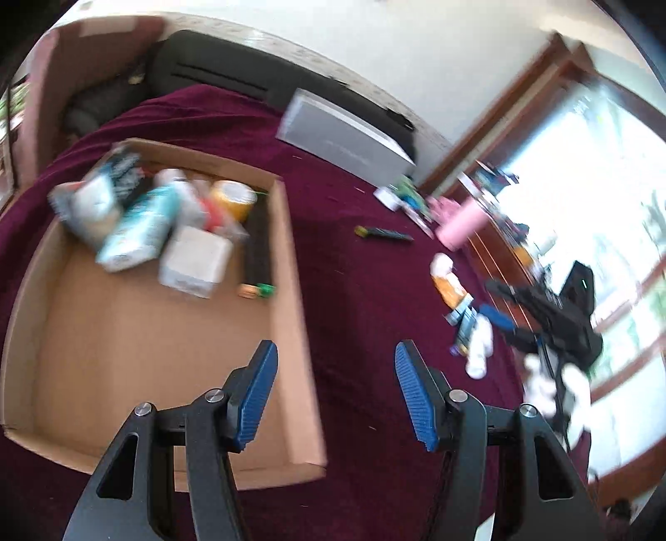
The surface at [405, 351] appears at a camera distance of 4 inches.
The photo places the surface at [161, 264] at a depth of 7 inches.
The estimated depth of the surface at [306, 233] from the camera is 12 inches.
The nearer to the camera, of the surface at [441, 156] and the surface at [195, 106], is the surface at [195, 106].
The surface at [464, 159] is at a depth of 57 inches.
